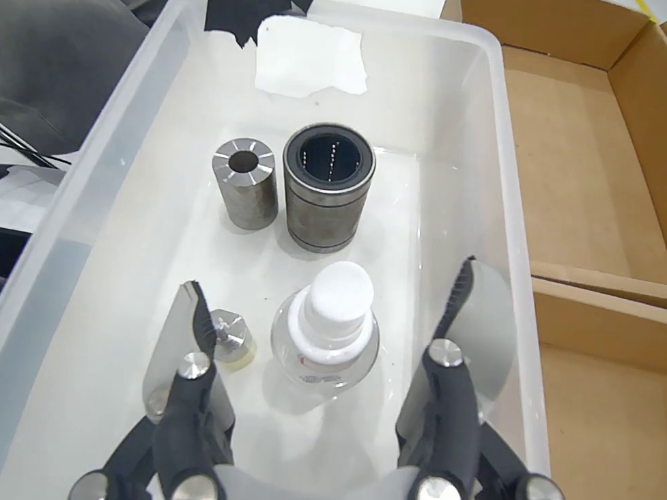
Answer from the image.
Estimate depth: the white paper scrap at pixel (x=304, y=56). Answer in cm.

roughly 21.5 centimeters

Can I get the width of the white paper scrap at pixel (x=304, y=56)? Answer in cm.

roughly 4.6 centimeters

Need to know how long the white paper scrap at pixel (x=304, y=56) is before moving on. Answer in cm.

roughly 7.2 centimeters

